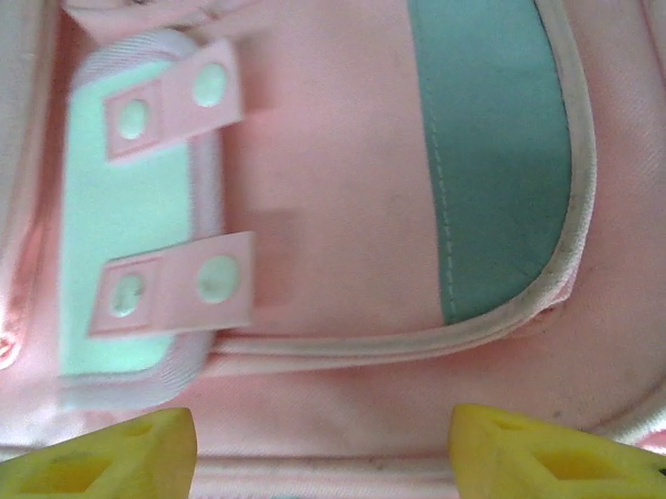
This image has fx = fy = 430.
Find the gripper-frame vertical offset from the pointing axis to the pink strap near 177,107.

up 5.9 cm

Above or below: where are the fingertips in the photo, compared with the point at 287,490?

above

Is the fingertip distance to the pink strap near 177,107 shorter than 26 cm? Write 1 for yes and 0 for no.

1

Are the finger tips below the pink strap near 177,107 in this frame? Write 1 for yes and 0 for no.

1

